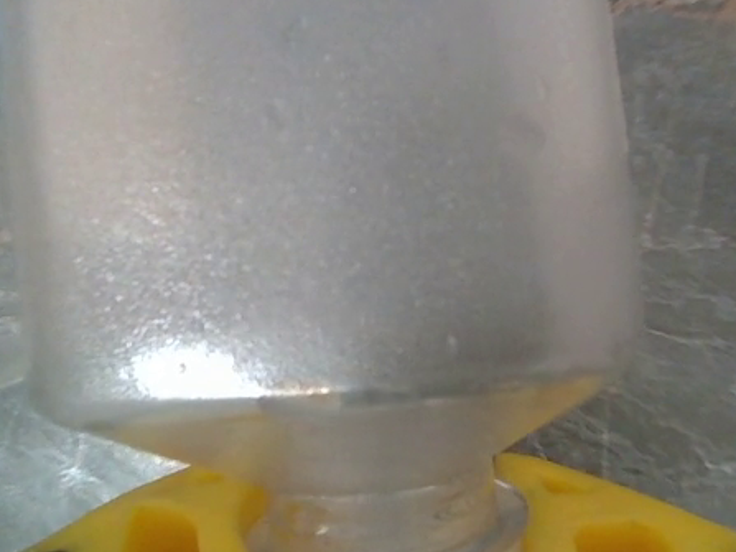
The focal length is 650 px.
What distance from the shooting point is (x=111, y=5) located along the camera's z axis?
64 millimetres

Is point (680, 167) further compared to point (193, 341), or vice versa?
point (680, 167)

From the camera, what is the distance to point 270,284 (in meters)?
0.064

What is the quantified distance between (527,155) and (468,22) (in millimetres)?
15

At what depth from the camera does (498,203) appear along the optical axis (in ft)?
0.215

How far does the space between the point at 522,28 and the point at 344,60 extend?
19 mm

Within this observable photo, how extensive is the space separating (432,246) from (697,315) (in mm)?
74

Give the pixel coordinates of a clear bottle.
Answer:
(313, 135)

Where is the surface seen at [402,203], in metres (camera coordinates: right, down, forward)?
(0.003, -0.007, 0.064)

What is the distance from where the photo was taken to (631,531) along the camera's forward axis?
2.77 inches

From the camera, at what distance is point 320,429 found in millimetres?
64

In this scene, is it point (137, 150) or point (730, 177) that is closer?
point (137, 150)

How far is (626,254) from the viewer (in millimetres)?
111

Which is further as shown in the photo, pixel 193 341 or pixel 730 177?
pixel 730 177

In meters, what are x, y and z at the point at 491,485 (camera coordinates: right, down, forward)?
(0.014, 0.024, 0.074)

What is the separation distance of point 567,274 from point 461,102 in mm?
22

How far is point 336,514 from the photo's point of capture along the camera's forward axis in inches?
2.70

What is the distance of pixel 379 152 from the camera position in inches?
2.50
